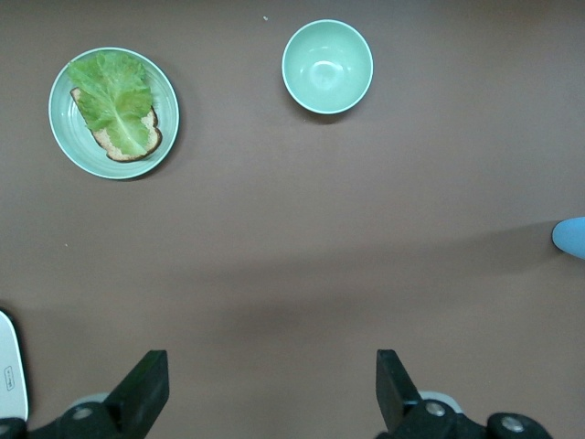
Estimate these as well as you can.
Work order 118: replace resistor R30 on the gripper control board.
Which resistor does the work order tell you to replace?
The work order says to replace resistor R30.
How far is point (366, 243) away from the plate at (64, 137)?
approx 51.7 cm
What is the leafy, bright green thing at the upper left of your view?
It's a piece of lettuce.
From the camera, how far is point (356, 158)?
It's 58.9 cm away.
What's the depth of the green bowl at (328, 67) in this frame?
Around 56.0 cm.
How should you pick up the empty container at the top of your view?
Grip it gently by the rim.
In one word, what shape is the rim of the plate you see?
Round
